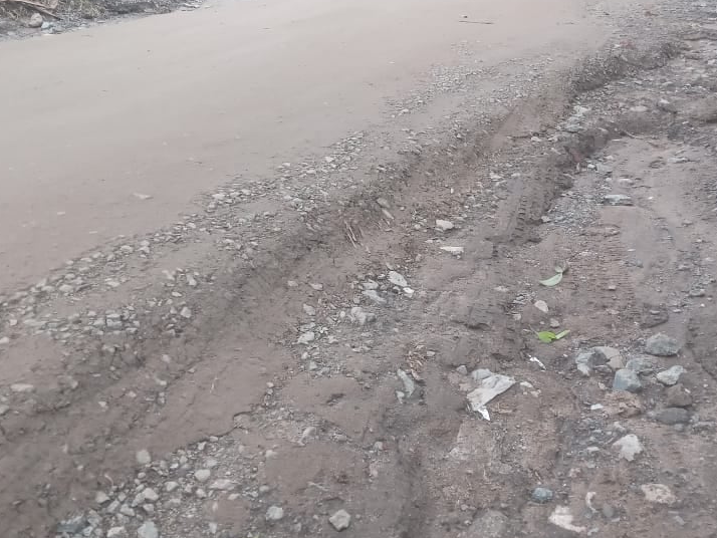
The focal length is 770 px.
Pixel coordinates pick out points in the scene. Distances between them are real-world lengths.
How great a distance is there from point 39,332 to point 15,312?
0.21 meters

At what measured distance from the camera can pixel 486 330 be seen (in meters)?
3.82

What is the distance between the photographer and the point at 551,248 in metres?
4.68

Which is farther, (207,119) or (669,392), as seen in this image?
(207,119)

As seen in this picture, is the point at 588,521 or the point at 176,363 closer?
the point at 588,521

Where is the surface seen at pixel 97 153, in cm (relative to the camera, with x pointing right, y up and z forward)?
(-178, 79, 520)

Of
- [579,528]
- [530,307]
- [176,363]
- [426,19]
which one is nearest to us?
[579,528]

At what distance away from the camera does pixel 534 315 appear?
4010 mm

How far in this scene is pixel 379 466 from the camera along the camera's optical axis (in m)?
2.92

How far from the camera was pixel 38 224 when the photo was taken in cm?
413

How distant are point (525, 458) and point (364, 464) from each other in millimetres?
650

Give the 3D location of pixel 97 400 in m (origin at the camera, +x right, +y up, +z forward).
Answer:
(-1.02, -0.52, 2.98)

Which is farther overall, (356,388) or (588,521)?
(356,388)

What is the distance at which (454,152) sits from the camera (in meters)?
5.65

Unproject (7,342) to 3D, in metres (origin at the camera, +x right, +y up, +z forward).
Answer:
(-1.44, -0.30, 3.14)

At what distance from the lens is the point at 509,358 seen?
3.65m

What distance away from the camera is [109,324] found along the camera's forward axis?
3.31 m

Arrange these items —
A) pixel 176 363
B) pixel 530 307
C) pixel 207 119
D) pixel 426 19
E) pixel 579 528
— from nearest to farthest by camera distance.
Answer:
pixel 579 528 → pixel 176 363 → pixel 530 307 → pixel 207 119 → pixel 426 19

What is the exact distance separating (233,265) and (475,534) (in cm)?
188

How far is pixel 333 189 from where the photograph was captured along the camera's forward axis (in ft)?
15.7

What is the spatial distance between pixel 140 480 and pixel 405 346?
4.53 feet

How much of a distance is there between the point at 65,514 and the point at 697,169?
4809 millimetres

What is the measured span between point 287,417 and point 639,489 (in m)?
1.37
